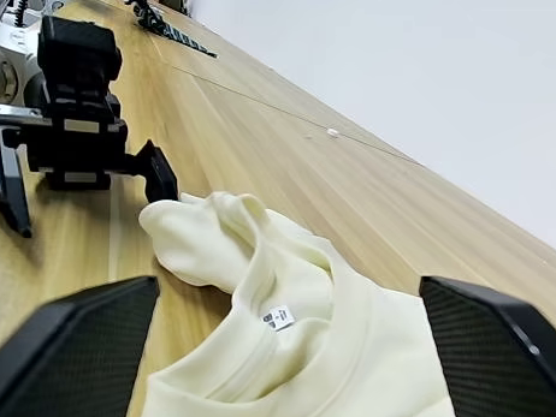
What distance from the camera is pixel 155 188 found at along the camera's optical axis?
0.902 ft

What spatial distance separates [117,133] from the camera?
271mm

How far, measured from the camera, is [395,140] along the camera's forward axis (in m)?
0.941

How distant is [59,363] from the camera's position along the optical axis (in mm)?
57

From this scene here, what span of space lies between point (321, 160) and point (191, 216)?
0.420 metres

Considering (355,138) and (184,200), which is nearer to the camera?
(184,200)

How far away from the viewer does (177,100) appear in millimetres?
617

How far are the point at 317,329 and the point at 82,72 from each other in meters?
0.226

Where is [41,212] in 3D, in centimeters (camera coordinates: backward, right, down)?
(-24.4, -16.2, 0.2)

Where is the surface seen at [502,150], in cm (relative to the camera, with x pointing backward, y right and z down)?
(-74.6, 42.7, -10.7)

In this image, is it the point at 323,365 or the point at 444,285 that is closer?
the point at 444,285

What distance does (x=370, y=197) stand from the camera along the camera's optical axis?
0.555 metres

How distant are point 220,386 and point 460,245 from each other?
1.501 feet

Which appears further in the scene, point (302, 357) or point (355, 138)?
point (355, 138)

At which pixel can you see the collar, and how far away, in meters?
[283,409], 0.151 meters

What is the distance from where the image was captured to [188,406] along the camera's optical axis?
0.438 feet

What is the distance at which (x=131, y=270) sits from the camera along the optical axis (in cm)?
22.7

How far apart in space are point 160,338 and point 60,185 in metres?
0.159
